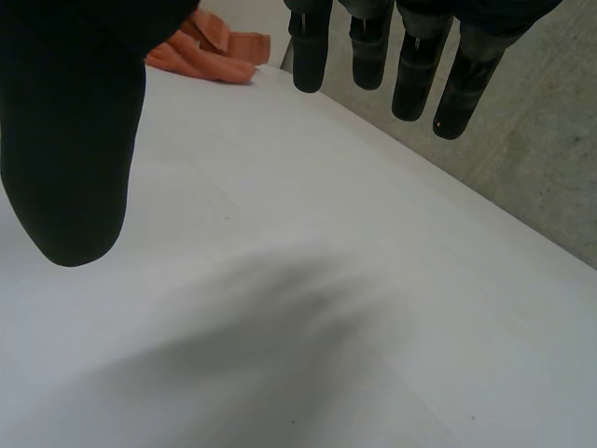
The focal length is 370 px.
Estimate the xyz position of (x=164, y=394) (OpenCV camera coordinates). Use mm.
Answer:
(-58, 77, 161)

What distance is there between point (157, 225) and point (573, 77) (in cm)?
65.9

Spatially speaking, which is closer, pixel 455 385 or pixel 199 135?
pixel 455 385

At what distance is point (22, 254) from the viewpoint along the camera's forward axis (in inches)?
7.57

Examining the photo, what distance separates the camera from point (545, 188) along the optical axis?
61.1 cm

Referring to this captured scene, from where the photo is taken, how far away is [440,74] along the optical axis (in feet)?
2.311

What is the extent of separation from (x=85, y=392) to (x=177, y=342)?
4.5 cm

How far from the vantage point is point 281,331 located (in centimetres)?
21.4

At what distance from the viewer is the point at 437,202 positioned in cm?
52.3

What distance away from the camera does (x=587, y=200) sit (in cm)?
57.5

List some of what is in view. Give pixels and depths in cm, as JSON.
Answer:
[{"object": "orange cloth", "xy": [219, 42], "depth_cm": 67.8}]

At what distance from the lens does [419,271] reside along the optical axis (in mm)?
332

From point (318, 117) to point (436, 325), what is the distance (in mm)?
475

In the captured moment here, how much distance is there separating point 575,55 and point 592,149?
14.9cm

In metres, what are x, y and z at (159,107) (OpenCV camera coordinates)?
(-0.152, -0.126, 0.409)

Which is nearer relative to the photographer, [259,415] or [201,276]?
[259,415]

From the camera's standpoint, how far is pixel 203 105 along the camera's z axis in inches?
18.50

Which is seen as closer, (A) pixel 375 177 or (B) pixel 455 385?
(B) pixel 455 385
